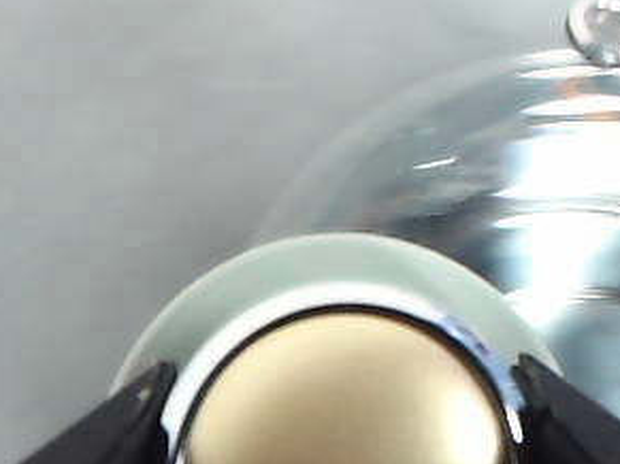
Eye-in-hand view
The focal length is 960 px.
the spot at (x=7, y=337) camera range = 443 millimetres.
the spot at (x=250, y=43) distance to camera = 471 millimetres.
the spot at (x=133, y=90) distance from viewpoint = 472 millimetres.
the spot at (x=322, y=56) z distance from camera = 465 millimetres.
